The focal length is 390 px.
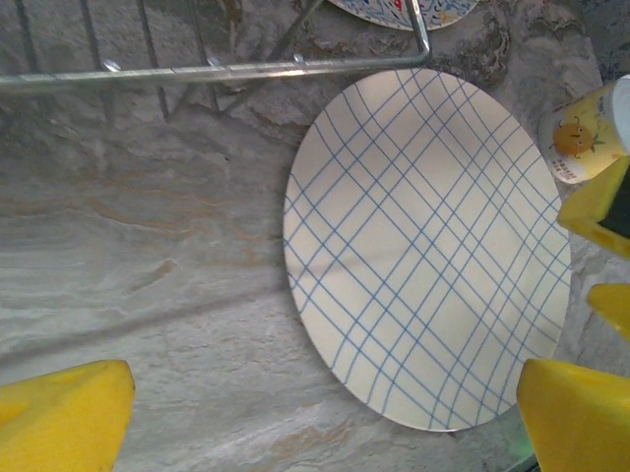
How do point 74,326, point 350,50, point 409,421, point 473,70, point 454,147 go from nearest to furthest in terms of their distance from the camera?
1. point 74,326
2. point 409,421
3. point 350,50
4. point 454,147
5. point 473,70

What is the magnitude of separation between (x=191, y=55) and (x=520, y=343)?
0.305 m

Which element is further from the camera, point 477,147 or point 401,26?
point 477,147

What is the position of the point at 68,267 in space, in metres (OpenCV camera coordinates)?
(-0.121, 0.015, 0.185)

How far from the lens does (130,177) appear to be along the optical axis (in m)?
0.202

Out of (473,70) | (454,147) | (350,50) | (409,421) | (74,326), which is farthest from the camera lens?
(473,70)

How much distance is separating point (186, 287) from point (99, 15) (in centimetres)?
15.5

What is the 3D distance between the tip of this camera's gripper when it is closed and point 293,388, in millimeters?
141

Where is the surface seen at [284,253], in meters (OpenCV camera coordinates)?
(-0.020, 0.010, 0.222)

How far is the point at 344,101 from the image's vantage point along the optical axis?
0.840ft

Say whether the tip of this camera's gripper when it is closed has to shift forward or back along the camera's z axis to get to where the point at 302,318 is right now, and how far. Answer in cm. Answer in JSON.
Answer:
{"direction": "forward", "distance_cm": 13.0}

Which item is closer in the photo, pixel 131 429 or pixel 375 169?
pixel 131 429

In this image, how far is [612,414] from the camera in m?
0.065

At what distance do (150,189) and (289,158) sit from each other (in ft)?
0.276

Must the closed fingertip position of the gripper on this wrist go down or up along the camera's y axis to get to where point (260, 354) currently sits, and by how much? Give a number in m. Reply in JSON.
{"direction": "down", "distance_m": 0.031}

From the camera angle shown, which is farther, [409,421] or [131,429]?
[409,421]

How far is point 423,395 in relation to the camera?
252 mm

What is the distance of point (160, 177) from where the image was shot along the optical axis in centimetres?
20.8

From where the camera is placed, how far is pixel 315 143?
0.796ft

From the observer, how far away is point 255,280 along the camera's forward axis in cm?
22.2

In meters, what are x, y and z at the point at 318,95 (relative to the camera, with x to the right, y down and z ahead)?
(-0.001, -0.094, 0.256)

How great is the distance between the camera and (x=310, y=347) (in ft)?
0.755

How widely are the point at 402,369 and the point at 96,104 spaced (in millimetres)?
235

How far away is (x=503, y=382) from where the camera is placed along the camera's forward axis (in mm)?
281

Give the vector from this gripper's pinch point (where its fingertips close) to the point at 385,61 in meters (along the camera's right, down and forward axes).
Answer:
(0.021, -0.094, 0.035)

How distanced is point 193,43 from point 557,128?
0.304 m

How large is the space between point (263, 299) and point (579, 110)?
30.2 cm
